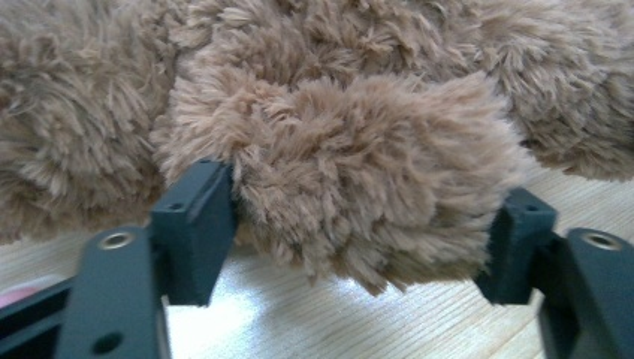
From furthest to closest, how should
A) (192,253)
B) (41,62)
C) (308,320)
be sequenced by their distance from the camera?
(308,320) > (41,62) > (192,253)

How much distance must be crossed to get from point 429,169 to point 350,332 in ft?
0.332

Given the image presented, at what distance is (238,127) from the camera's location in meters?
0.088

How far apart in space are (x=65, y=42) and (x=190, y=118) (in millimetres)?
42

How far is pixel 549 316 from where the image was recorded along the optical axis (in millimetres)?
67

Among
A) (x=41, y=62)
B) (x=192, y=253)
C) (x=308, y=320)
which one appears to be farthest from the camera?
(x=308, y=320)

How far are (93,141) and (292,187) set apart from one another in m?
0.065

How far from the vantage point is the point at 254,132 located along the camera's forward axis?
0.087 m

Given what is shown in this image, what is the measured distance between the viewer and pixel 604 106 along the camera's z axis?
0.317ft

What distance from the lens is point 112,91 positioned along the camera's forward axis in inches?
3.81

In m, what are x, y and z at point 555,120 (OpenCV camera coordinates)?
(0.075, -0.019, 0.101)

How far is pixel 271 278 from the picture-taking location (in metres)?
0.157

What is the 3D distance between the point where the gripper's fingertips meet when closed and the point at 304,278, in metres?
0.067

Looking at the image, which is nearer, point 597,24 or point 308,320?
point 597,24

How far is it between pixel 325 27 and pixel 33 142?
9.2 cm

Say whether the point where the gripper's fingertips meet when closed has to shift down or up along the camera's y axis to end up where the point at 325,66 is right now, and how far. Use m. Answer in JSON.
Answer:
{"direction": "up", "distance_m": 0.035}

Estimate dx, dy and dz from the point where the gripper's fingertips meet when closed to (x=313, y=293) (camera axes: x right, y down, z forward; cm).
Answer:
(-1.2, 5.2, 4.3)

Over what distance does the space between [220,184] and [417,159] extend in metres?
0.048

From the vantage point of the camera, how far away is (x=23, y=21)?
92 mm

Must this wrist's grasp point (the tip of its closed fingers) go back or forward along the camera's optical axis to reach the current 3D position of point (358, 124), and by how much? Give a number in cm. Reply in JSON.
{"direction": "back", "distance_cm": 3.1}

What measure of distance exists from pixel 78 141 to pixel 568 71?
14.7cm

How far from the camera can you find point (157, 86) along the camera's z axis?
100mm

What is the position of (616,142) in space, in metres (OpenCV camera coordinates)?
(0.093, -0.011, 0.100)

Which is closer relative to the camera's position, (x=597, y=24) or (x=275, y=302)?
(x=597, y=24)

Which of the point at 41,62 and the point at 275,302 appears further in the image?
the point at 275,302

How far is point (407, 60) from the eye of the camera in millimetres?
95

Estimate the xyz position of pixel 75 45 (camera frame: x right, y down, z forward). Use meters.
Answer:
(-0.070, -0.039, 0.094)
